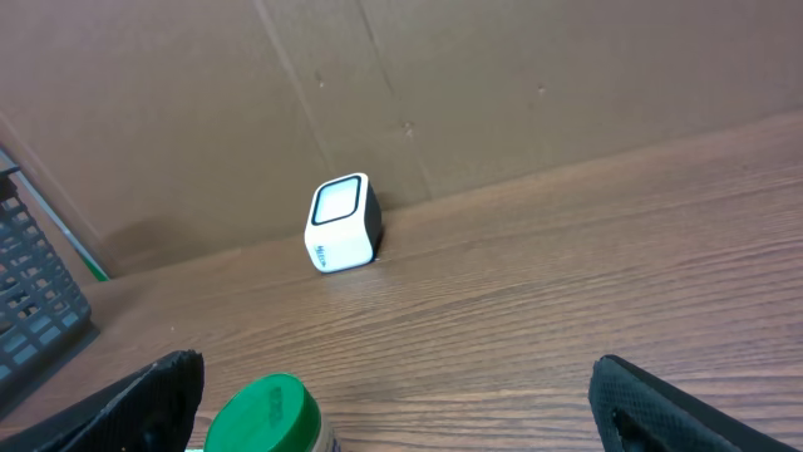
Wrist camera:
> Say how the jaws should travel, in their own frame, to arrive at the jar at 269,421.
It's 7.6 cm to the left, 13.3 cm down and 9.6 cm forward.
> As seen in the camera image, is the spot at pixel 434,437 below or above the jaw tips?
In the camera image, the spot at pixel 434,437 is below the jaw tips.
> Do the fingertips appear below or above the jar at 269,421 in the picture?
The fingertips appear above the jar at 269,421 in the picture.
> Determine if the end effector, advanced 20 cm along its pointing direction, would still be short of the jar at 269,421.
No
